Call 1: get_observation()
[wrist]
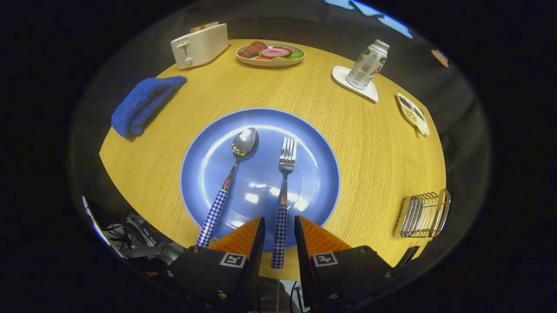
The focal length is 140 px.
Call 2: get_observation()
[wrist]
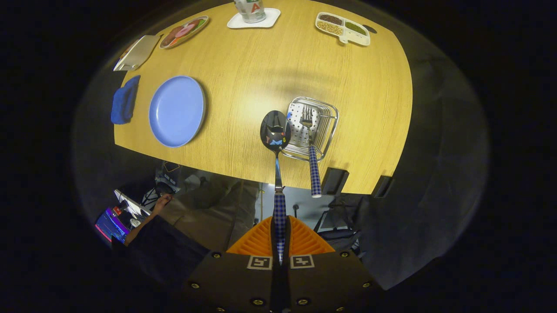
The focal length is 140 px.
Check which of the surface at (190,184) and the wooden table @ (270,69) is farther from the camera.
surface at (190,184)
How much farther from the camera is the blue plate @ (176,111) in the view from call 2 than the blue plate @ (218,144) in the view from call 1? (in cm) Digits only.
9.3
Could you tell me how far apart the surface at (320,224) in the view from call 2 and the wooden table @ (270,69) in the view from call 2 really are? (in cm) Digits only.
153.6
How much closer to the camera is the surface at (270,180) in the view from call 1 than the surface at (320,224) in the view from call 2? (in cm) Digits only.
116.0
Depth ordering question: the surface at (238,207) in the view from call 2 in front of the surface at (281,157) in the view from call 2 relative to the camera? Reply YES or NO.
NO
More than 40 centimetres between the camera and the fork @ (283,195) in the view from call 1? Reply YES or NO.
NO
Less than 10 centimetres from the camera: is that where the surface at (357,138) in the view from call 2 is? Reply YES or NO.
NO
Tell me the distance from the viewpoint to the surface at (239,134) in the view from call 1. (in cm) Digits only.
18.0
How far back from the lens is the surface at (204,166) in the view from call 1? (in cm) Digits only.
16.7
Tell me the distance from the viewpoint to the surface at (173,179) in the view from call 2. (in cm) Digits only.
80.7
